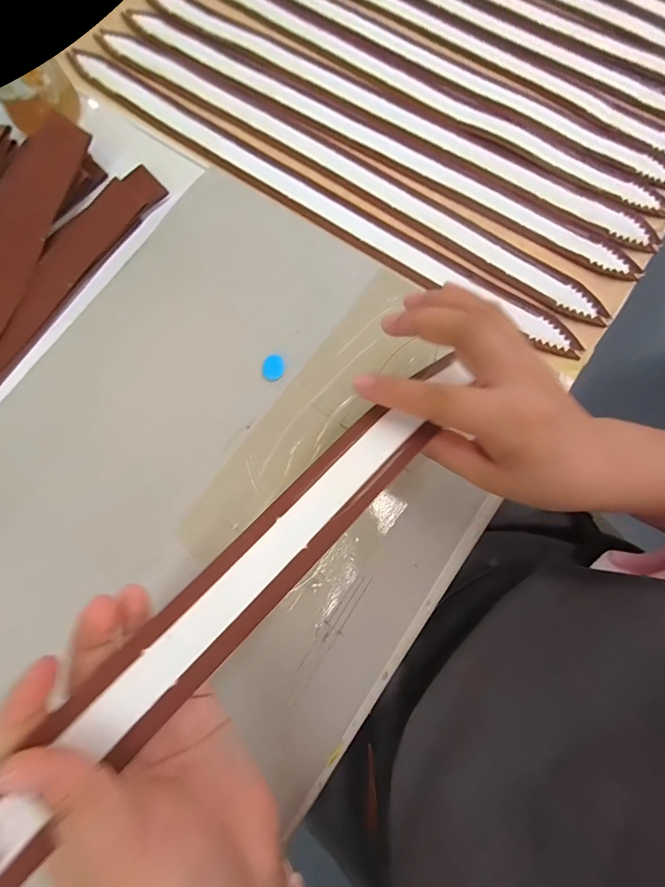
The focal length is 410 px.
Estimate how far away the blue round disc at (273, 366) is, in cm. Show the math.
Opposite edges: (273, 354), (273, 382)
Actual size ≈ 2.4 cm
Size in pixels = 382 - 354 = 28 px
Distance = focal length × actual size / size in pixels = 410 × 2.4 / 28 = 35.1 cm
